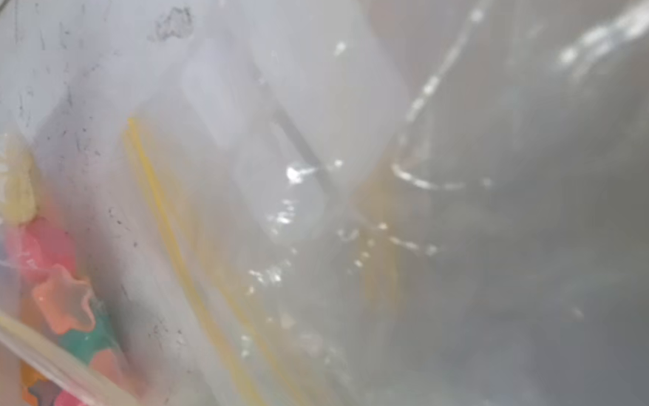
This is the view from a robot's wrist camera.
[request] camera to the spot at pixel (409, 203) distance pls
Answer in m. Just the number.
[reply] 0.125
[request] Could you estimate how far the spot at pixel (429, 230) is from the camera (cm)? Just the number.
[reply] 12.4
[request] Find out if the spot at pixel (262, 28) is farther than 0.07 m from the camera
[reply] yes
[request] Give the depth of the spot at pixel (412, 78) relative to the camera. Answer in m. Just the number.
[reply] 0.123
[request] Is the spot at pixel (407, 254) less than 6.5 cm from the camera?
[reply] no
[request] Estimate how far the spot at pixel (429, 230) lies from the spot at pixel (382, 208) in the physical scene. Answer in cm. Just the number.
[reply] 1.1
